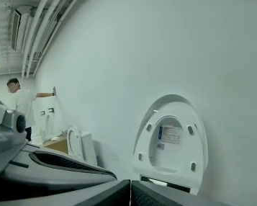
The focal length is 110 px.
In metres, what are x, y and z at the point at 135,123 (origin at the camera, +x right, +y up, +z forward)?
(0.058, -0.165, 0.875)

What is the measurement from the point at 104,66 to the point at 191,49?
79.9cm

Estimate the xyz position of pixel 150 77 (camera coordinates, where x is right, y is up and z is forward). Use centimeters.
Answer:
(15.7, 18.6, 78.7)

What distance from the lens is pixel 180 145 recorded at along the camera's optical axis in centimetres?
55.4

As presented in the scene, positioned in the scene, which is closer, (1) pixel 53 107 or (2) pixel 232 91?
(2) pixel 232 91

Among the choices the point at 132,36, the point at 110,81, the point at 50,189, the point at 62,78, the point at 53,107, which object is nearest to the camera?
the point at 50,189

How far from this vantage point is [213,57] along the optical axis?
0.529 meters

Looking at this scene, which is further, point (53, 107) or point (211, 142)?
point (53, 107)

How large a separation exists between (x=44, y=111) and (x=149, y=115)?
3529 mm

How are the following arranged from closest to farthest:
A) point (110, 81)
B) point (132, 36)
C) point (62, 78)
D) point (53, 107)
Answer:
point (132, 36), point (110, 81), point (62, 78), point (53, 107)

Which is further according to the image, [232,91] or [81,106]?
[81,106]

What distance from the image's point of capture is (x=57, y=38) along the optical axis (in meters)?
1.995

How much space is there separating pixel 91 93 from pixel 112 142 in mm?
615

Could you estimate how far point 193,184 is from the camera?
40.0 centimetres

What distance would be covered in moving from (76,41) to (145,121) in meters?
1.585

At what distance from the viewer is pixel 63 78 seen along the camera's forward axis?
5.938ft

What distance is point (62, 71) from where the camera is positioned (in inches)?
72.02

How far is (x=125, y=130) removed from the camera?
37.34 inches

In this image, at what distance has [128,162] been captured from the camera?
942 mm

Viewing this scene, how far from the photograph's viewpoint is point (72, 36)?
1600 millimetres

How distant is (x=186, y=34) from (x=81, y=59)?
1.247 metres

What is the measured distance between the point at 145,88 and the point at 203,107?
0.418 m

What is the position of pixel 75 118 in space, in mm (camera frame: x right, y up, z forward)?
(-811, -211, 1573)
